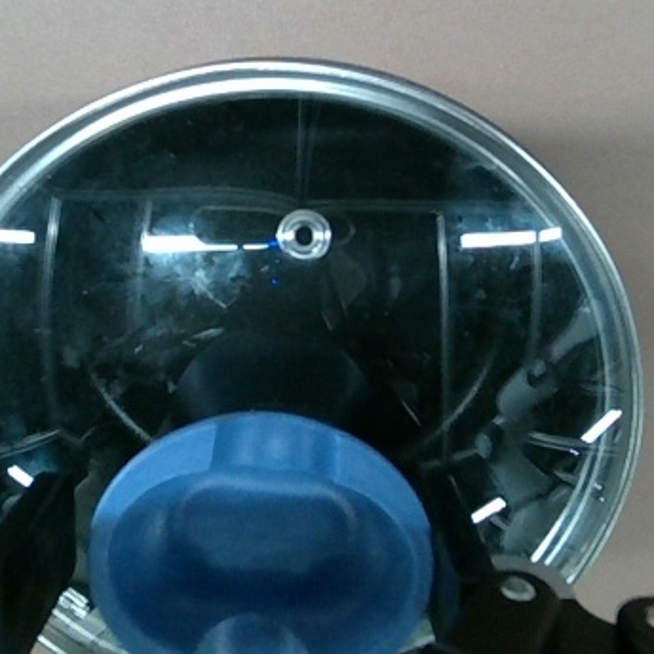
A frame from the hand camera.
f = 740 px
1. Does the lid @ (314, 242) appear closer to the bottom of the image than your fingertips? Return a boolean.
false
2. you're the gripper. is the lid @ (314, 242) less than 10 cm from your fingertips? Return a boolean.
true
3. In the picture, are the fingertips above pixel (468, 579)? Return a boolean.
true
